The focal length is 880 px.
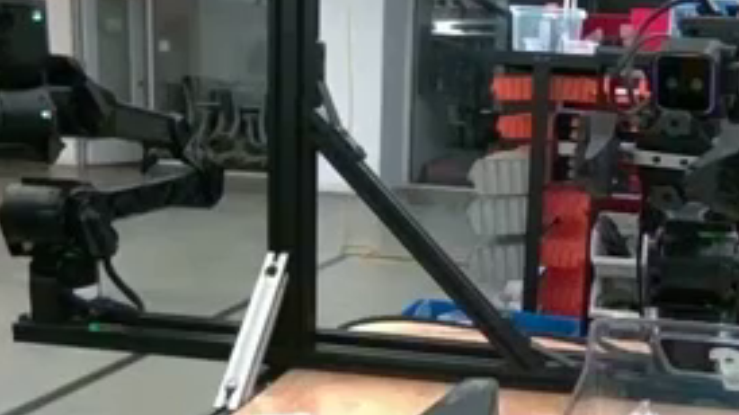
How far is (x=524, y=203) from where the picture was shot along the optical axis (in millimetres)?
2662

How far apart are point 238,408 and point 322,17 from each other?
1.130 feet

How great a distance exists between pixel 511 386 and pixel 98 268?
421 mm

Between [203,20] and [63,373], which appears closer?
[63,373]

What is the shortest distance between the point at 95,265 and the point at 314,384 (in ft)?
0.868

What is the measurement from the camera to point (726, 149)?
539mm

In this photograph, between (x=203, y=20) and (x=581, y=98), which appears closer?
(x=581, y=98)

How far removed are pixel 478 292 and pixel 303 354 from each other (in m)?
0.169

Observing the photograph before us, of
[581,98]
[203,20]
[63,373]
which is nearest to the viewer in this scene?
[581,98]

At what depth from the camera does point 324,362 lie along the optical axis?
0.803m

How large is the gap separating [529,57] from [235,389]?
2.005m

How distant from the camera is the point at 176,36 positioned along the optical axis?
5286mm

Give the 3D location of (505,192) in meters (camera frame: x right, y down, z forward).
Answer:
(0.433, -0.046, 2.702)

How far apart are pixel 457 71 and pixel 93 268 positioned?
432.3 centimetres

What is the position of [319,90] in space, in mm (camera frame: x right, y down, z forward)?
(-39, -102, 788)

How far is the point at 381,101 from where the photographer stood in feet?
16.856

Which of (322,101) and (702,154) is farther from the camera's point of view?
(322,101)

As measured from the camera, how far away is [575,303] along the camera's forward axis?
254.8cm

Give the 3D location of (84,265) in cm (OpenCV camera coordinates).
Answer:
(-26.5, 5.7, 88.9)

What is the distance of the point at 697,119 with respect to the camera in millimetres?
587

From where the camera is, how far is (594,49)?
2.395 meters

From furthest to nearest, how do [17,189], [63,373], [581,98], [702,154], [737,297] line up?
[63,373]
[581,98]
[17,189]
[737,297]
[702,154]

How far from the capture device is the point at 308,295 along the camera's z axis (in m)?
0.806
